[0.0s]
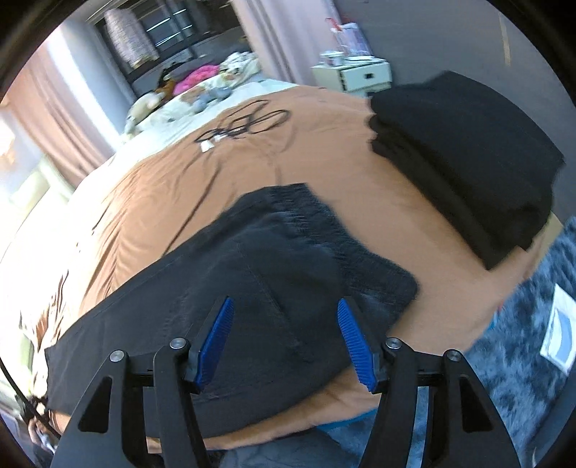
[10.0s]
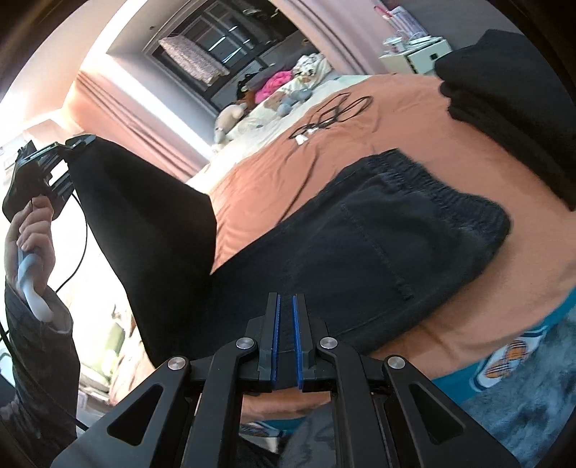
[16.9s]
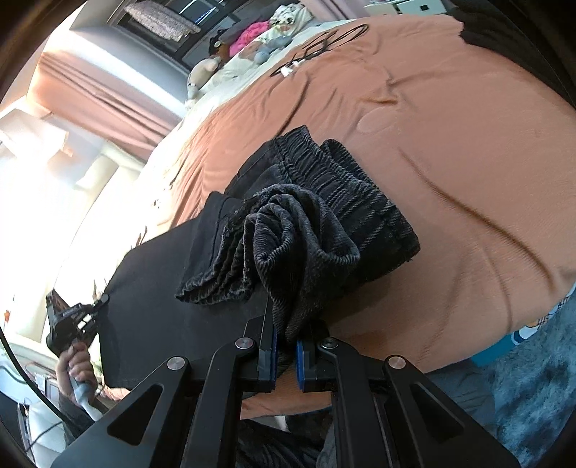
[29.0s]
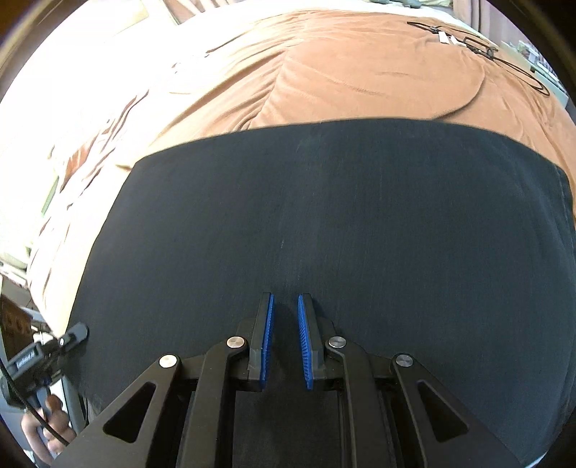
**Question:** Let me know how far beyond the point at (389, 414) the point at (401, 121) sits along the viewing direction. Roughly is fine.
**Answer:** approximately 4 in

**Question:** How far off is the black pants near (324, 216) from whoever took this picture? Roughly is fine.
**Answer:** approximately 6 in

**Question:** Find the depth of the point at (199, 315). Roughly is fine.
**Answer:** approximately 5 in

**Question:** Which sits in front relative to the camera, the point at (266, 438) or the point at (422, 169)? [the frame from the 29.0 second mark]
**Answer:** the point at (266, 438)

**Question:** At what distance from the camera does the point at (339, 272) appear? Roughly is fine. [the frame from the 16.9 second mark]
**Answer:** approximately 3 in

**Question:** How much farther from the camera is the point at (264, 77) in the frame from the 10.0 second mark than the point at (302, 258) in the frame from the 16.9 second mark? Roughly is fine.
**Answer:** 47 in

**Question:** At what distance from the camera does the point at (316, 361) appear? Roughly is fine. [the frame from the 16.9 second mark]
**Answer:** approximately 3 in

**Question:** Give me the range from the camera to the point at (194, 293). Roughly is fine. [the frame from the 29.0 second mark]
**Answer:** approximately 6 in

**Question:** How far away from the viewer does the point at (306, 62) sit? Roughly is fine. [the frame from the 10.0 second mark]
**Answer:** approximately 46 in

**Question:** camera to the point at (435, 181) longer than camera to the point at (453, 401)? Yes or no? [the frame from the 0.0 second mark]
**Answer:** yes

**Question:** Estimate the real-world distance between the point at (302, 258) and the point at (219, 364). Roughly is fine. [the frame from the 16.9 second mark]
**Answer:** approximately 2 in

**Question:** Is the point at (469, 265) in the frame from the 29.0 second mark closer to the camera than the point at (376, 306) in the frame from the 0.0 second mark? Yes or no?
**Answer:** yes

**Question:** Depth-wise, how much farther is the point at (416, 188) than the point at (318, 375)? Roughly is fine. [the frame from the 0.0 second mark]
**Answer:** approximately 4 in

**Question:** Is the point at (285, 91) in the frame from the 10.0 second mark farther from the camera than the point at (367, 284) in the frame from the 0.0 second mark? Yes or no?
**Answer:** yes

